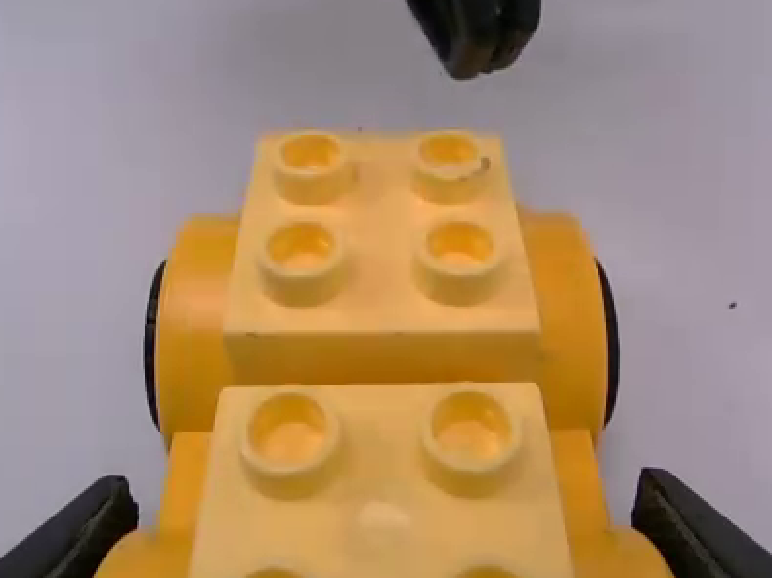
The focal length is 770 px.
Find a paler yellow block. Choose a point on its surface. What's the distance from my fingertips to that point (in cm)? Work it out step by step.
Where the fingertips would meet: at (387, 518), depth ≈ 9.5 cm
Paler yellow block: at (382, 551), depth ≈ 6.7 cm
Ahead = object depth - fingertip depth = 6.7 - 9.5 = -2.8 cm
Right of the fingertips ≈ -0.1 cm
Down from the fingertips ≈ -0.7 cm
Straight-line distance = sqrt(ahead^2 + right^2 + down^2) = sqrt((-2.8)^2 + (-0.1)^2 + (-0.7)^2) = 2.9 cm
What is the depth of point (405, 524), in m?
0.069
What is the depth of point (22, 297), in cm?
14.1
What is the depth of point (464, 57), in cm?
10.3
